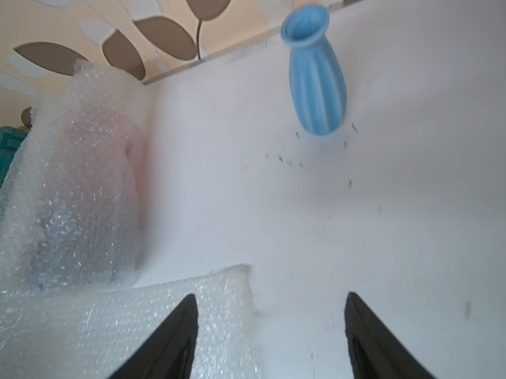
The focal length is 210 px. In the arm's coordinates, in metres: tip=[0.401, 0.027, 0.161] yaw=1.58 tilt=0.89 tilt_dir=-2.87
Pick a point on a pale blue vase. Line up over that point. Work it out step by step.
Pale blue vase: at (318, 90)
Spot straight below the gripper: (310, 291)
Error right in the image ≈ 0.031 m
Error up in the image ≈ 0.178 m
Image right, in the arm's axes = (cos(yaw), sin(yaw)) = (cos(1.58), sin(1.58)) = (-0.009, 1.000)
Image up, in the arm's axes = (-sin(yaw), cos(yaw)) = (-1.000, -0.009)
Move = error right × image right + error up × image up = 0.031 × (-0.009, 1.000) + 0.178 × (-1.000, -0.009) = (-0.178, 0.029) m
Target = tip + move = (0.401, 0.027) + (-0.178, 0.029) = (0.223, 0.056) m
Distance to move = √((-0.178)² + 0.029²) = 0.180 m
Lined up already (within 0.02 m)? 0.180 ≥ 0.02, so no
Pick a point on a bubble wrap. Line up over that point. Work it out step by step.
Bubble wrap: at (67, 336)
Spot straight below the gripper: (310, 291)
Error right in the image ≈ -0.354 m
Error up in the image ≈ -0.065 m
Image right, in the arm's axes = (cos(yaw), sin(yaw)) = (cos(1.58), sin(1.58)) = (-0.009, 1.000)
Image up, in the arm's axes = (-sin(yaw), cos(yaw)) = (-1.000, -0.009)
Move = error right × image right + error up × image up = -0.354 × (-0.009, 1.000) + (-0.065) × (-1.000, -0.009) = (0.068, -0.353) m
Target = tip + move = (0.401, 0.027) + (0.068, -0.353) = (0.469, -0.326) m
Distance to move = √(0.068² + (-0.353)²) = 0.359 m
Lined up already (within 0.02 m)? 0.359 ≥ 0.02, so no
